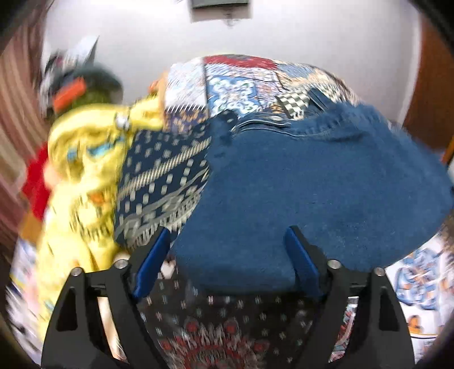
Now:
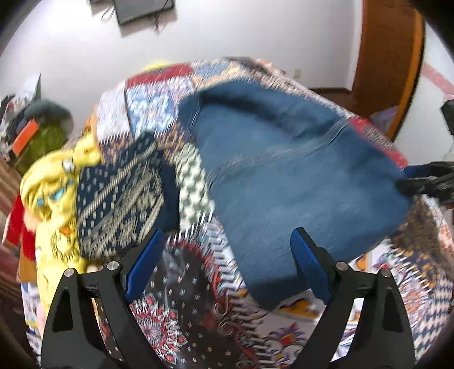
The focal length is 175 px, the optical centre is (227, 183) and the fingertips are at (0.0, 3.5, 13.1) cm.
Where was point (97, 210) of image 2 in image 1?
[157, 182]
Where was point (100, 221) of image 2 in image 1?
[160, 198]
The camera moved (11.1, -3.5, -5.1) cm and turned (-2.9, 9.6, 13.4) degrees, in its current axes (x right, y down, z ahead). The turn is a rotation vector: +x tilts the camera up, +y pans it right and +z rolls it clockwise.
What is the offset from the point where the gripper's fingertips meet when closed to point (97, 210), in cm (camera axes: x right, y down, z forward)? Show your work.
Match in image 1: (157, 182)
Lens distortion: too large to triangulate
Estimated depth ≈ 25.1 cm
Right of the camera ≈ -23.6 cm
Down from the camera ≈ 4.9 cm
From the fingertips = (right, down, depth) − fingertips = (-23.6, 4.9, 25.1) − (0.0, 3.5, 13.1) = (-23.6, 1.4, 12.0) cm
Between the fingers? no
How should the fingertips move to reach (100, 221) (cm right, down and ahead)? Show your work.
Match in image 1: (160, 198)
Lens distortion: too large to triangulate
Estimated depth ≈ 23.8 cm
Right of the camera ≈ -21.9 cm
Down from the camera ≈ 6.5 cm
From the fingertips = (right, down, depth) − fingertips = (-21.9, 6.5, 23.8) − (0.0, 3.5, 13.1) = (-21.9, 3.0, 10.7) cm
Between the fingers? no
